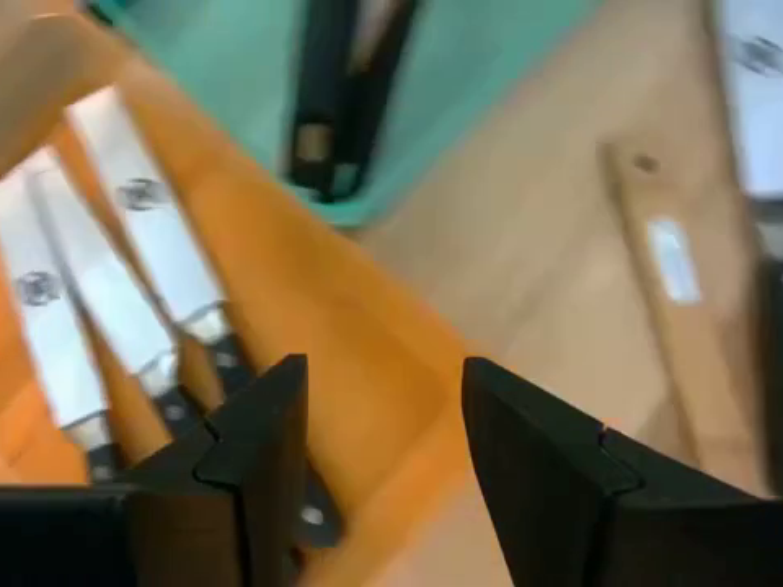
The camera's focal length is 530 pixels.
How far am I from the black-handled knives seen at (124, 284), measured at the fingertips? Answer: Estimated at 177 millimetres.
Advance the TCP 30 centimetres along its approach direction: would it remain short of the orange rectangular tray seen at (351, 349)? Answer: no
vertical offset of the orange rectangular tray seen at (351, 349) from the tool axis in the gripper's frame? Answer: The up/down offset of the orange rectangular tray seen at (351, 349) from the tool axis, in the end effector's frame, is 49 millimetres down.
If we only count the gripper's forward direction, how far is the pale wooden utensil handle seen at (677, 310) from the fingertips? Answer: Roughly 117 millimetres.
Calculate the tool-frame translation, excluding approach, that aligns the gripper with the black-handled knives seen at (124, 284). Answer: To center the black-handled knives seen at (124, 284) on the tool axis, the gripper moves 110 millimetres left and 23 millimetres down.
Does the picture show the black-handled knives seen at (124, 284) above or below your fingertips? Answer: In the picture, the black-handled knives seen at (124, 284) is above the fingertips.
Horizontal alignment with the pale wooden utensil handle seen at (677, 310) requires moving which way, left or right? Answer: Easy: right.
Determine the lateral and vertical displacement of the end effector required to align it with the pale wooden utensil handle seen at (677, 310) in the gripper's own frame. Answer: Move the gripper 137 millimetres right and 28 millimetres down.
